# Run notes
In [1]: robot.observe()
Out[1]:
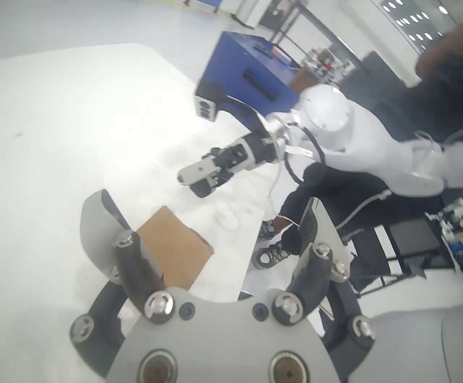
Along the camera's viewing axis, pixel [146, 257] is 0.073 metres out.
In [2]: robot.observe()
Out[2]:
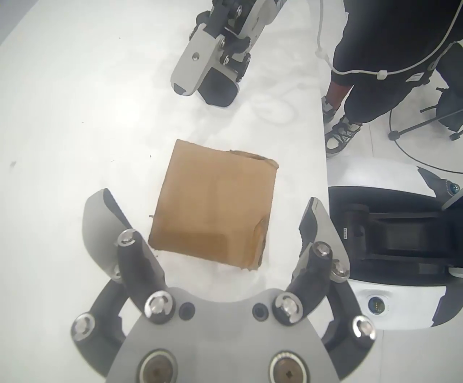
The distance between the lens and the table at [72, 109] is 0.232 metres.
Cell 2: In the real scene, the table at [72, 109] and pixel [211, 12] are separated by 0.233 metres, point to point.
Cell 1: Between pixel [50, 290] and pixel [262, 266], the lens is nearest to pixel [50, 290].
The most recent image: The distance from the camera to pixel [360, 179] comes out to 0.617 metres.
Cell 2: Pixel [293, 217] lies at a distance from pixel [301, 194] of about 0.033 metres.
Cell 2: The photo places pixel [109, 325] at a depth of 0.062 metres.
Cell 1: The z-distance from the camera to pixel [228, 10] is 4.118 metres.
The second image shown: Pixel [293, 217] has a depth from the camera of 0.207 metres.
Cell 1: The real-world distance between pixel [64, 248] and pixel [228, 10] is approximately 6.109 metres.
